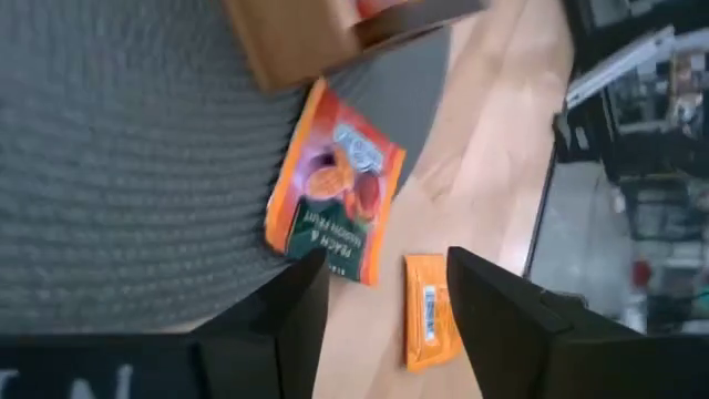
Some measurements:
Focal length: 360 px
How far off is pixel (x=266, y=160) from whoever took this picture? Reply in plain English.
Seen from the camera, pixel (x=266, y=160) lies at a depth of 14.5 cm.

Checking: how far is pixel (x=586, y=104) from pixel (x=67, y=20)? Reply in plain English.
The real-world distance between pixel (x=586, y=104) and pixel (x=67, y=20) is approximately 66.7 cm.

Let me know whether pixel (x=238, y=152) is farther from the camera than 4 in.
Yep

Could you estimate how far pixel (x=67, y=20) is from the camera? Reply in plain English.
The estimated depth of pixel (x=67, y=20) from the camera is 10.1 cm.

